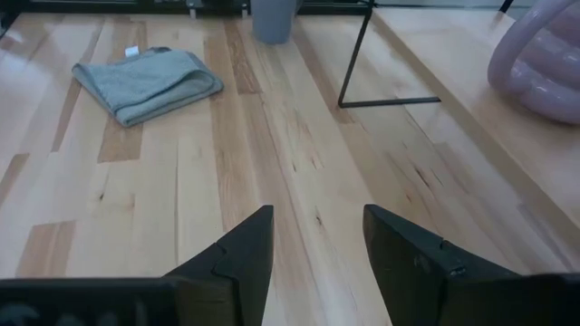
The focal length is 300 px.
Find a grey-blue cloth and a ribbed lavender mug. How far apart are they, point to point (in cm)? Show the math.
Grey-blue cloth: pixel (159, 80), depth ≈ 42.8 cm
Ribbed lavender mug: pixel (535, 64), depth ≈ 21.9 cm
Offset in the image plane ≈ 37.7 cm
Depth offset = 42.8 − 21.9 = 20.9 cm
Straight-line distance = √(offset in the image plane² + depth offset²) = √(37.7² + 20.9²) = 43.1 cm
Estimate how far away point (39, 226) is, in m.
0.282
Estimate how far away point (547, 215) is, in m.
0.183
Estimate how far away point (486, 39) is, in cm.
33.0
